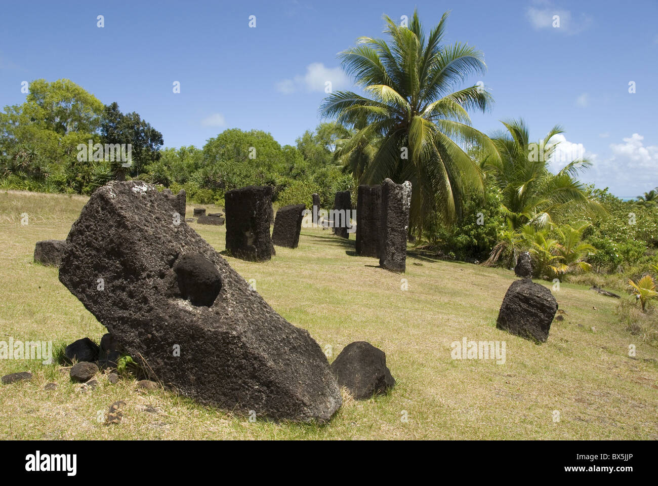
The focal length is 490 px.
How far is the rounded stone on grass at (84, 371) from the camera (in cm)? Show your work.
Edges: (69, 371), (98, 371)
Physical span ≈ 25.2 cm
Span in pixels = 98 - 69 = 29 px
Distance from the camera = focal length · physical span / span in pixels = 490 · 25.2 / 29 = 425.8 cm
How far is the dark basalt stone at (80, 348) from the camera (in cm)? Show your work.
Edges: (65, 349), (99, 349)
Physical span ≈ 33.2 cm
Span in pixels = 99 - 65 = 34 px
Distance from the camera = focal length · physical span / span in pixels = 490 · 33.2 / 34 = 478.5 cm
